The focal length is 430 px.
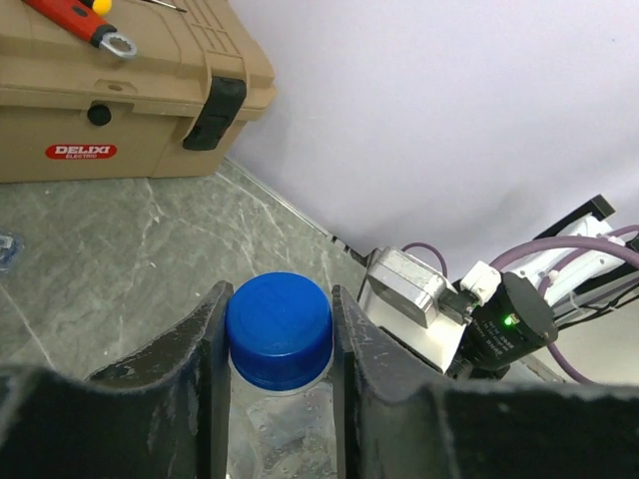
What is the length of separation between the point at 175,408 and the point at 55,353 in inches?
16.96

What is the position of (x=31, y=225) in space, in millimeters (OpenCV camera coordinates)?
(-329, -16, 479)

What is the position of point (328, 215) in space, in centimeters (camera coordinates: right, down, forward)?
(1.7, -4.5, 80.9)

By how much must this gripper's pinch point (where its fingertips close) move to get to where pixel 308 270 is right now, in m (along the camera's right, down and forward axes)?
(-0.008, 0.032, 0.541)

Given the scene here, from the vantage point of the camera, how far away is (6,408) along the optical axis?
0.117 feet

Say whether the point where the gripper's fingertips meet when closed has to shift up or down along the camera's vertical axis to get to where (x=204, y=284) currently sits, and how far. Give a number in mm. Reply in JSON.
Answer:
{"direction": "down", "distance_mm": 42}

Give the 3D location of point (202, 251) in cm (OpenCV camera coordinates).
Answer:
(-16.3, 1.7, 59.4)

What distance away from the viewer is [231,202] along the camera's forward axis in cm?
68.3

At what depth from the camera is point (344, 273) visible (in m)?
0.74

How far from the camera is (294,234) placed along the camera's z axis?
72.2cm

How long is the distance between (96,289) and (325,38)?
464 millimetres

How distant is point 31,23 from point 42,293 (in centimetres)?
26.1

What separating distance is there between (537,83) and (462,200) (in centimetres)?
20.2

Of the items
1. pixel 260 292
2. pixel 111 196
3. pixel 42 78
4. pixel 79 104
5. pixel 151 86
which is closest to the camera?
pixel 260 292

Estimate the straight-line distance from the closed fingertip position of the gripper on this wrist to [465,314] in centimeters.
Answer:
14.5

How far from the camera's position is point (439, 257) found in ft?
2.56

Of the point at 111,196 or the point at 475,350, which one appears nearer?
the point at 475,350

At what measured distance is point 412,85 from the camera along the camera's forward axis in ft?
2.08

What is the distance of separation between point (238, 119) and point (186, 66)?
99 millimetres

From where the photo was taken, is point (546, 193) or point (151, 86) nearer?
point (151, 86)

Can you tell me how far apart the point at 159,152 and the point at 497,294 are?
1.493 feet

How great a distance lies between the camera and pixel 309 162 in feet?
2.48

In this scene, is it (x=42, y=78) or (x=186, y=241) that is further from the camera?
(x=186, y=241)

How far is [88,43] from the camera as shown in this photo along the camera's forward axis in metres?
0.39

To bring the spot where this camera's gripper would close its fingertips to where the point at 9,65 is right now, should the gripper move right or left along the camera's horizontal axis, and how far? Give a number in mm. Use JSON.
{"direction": "left", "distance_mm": 253}

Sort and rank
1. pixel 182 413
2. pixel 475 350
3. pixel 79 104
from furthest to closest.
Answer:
pixel 79 104, pixel 475 350, pixel 182 413

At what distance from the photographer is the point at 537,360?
892 mm
